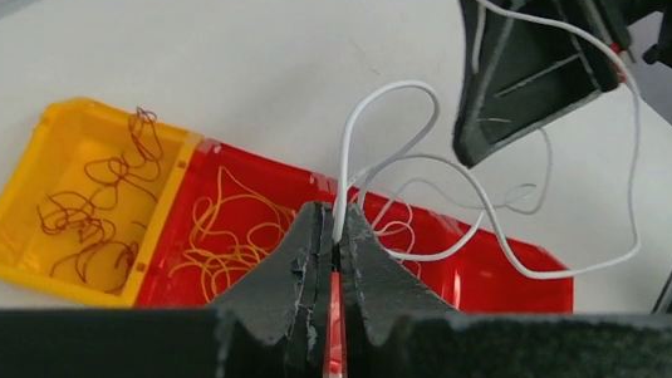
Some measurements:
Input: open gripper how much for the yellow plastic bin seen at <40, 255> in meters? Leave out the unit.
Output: 0.120
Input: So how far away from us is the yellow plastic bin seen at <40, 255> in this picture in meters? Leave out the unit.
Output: 0.451
